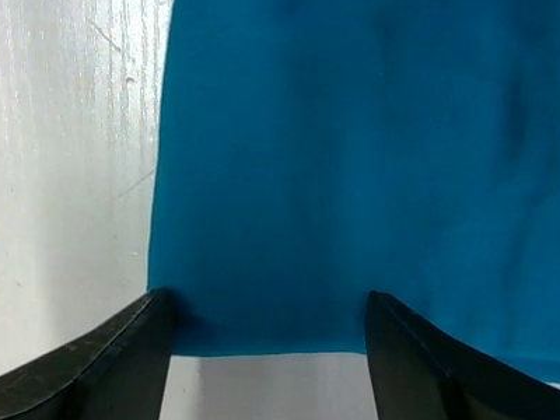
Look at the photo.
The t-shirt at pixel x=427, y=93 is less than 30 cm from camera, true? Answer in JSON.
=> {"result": true}
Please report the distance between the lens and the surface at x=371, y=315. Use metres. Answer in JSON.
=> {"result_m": 0.137}
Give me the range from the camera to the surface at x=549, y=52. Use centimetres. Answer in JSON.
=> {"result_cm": 15.4}
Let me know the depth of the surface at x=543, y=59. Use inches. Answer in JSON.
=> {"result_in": 6.1}
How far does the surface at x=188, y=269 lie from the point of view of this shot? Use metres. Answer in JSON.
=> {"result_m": 0.163}
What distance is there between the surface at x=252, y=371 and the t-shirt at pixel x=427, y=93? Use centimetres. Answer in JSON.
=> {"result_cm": 10.0}
